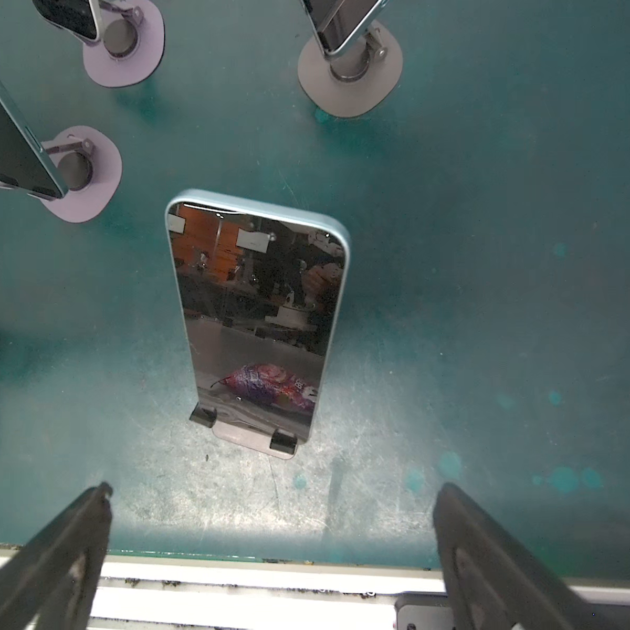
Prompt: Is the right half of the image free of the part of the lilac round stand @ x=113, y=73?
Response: yes

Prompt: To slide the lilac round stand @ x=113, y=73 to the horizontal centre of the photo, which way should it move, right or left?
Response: right

